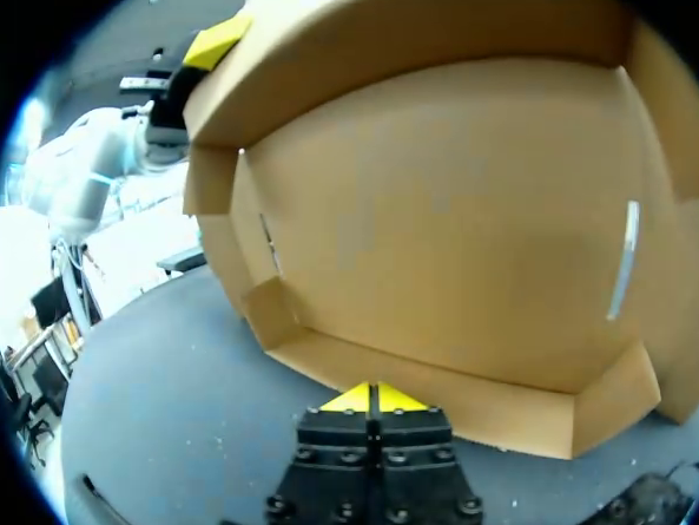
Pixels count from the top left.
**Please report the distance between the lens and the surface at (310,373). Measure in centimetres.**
12.9 cm

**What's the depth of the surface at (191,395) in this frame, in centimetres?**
11.8 cm

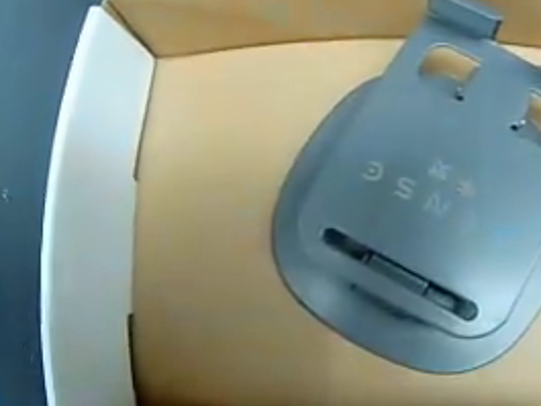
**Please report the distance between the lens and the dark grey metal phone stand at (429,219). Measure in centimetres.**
9.8 cm

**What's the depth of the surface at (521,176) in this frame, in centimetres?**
9.4 cm

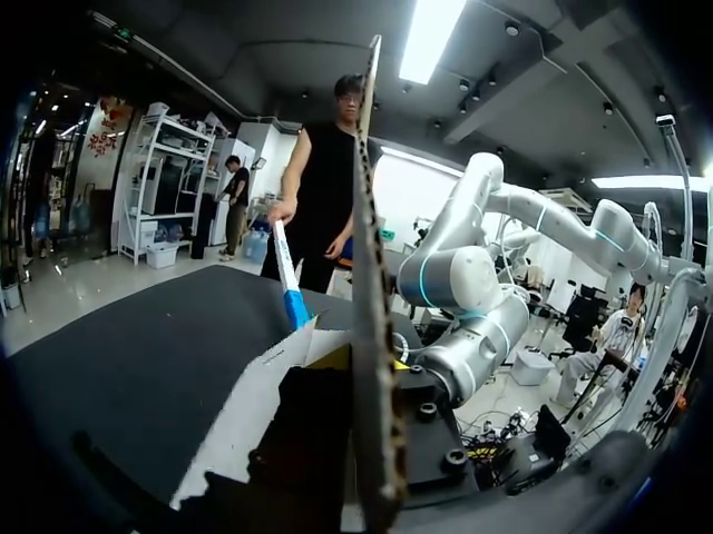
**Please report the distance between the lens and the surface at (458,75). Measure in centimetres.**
224.1 cm

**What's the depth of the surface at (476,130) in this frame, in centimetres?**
362.4 cm

